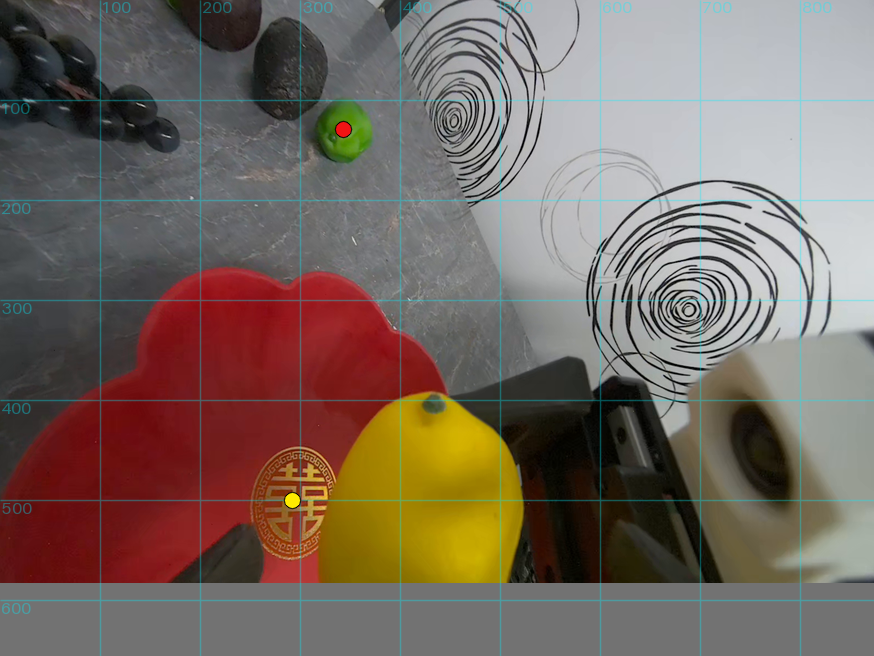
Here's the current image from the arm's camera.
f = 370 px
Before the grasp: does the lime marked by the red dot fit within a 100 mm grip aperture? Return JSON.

{"value": true}

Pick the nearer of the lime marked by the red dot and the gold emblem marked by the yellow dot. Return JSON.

{"value": "gold emblem"}

